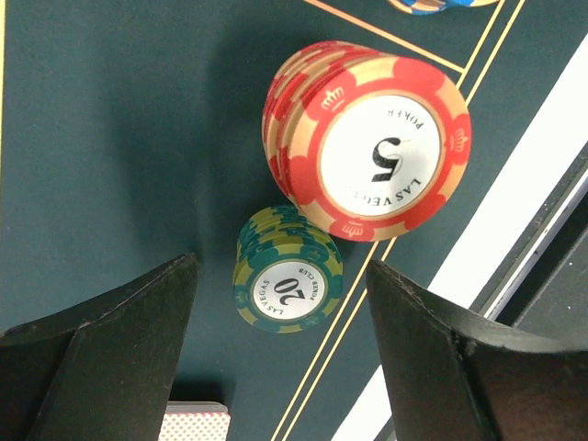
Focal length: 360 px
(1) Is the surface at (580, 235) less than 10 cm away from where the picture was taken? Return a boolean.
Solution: False
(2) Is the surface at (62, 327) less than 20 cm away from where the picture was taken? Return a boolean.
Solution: True
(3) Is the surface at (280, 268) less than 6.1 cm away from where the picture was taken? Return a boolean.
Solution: False
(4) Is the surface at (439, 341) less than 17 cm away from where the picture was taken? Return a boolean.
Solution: True
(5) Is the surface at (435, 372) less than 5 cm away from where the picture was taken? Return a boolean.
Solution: False
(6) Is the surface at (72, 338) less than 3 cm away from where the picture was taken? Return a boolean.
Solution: False
